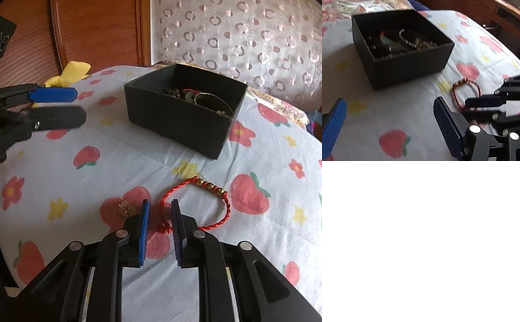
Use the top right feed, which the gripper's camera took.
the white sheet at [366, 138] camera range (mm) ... 151
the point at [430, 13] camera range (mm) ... 413
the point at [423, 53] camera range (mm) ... 189
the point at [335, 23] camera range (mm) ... 285
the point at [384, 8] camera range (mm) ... 986
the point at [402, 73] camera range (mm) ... 196
